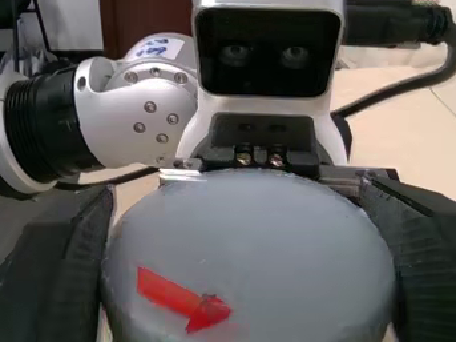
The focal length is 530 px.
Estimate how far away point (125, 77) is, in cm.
25.0
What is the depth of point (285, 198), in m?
0.097
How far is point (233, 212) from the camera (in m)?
0.094
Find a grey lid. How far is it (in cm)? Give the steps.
Pixel: (297, 260)
Opposite edges: (103, 285), (392, 285)
Apparent size = 392 - 103 = 289 px
Actual size ≈ 4.5 cm
Distance = focal length × actual size / apparent size = 530 × 4.5 / 289 = 8.3 cm
